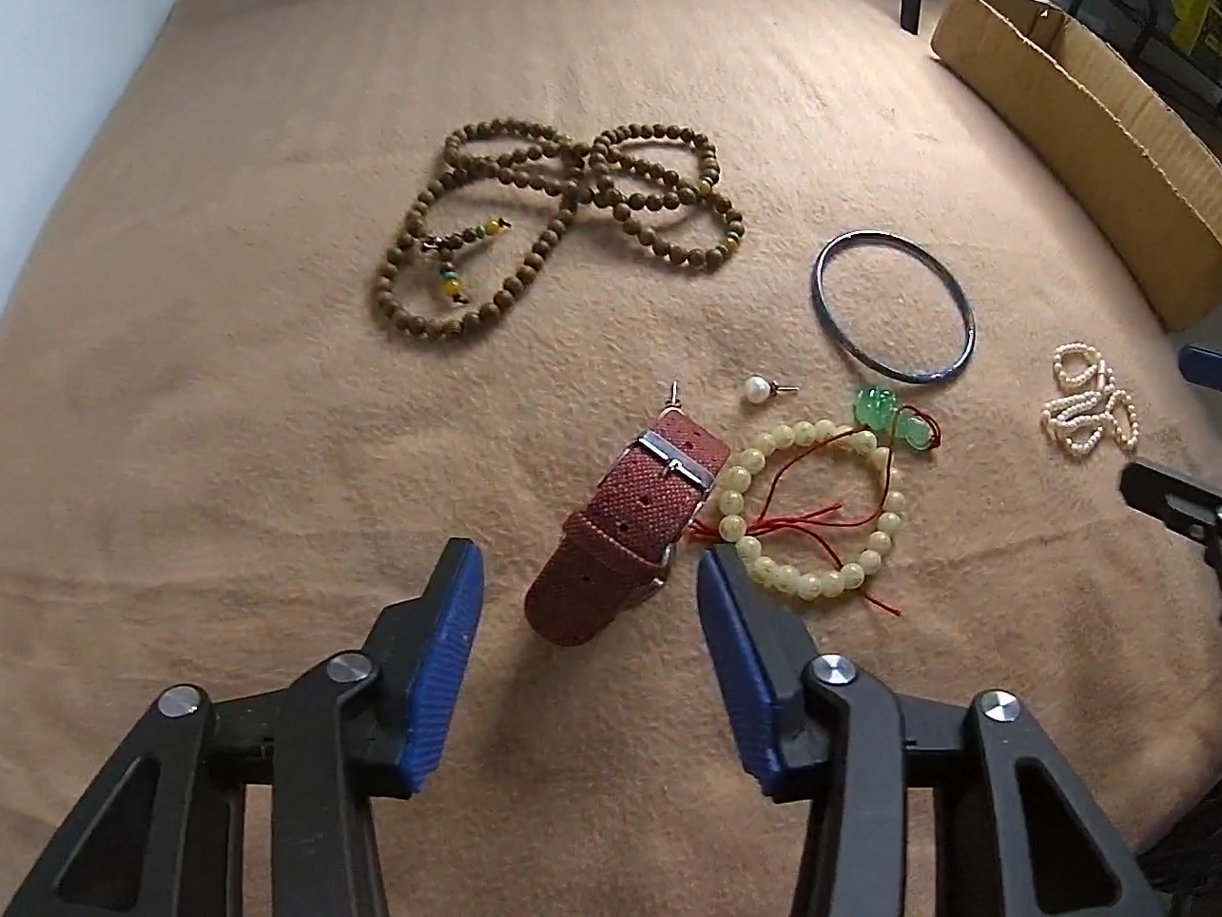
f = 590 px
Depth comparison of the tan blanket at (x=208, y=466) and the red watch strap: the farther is the tan blanket.
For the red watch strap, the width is 19 mm.
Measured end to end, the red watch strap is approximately 59 mm.
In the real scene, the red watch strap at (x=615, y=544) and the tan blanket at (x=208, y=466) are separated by 144 mm, point to point.
